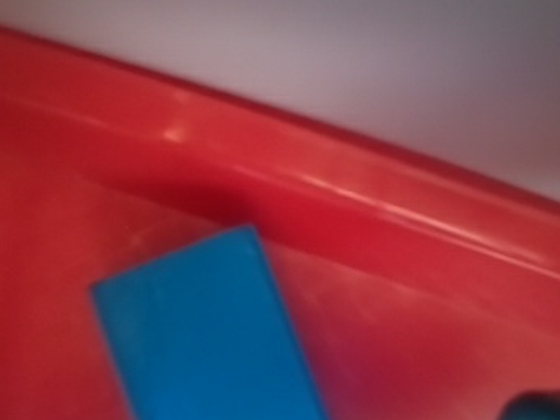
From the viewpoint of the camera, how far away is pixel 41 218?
115mm

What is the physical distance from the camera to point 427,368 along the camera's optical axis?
11.0 cm

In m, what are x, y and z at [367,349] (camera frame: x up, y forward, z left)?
(-0.029, 0.110, -0.018)

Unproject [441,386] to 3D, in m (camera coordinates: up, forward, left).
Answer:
(-0.037, 0.109, -0.034)

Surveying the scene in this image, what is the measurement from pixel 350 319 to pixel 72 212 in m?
0.064

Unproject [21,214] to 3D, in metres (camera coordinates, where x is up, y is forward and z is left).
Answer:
(-0.001, 0.115, 0.055)

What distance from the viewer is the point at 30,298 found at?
0.365 ft

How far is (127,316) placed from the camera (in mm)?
93

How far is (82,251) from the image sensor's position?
0.372 feet

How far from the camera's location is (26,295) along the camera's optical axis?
0.111 m

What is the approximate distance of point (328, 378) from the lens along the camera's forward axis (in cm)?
10.8

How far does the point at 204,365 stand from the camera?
0.092 meters

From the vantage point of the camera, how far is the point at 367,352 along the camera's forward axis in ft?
0.361
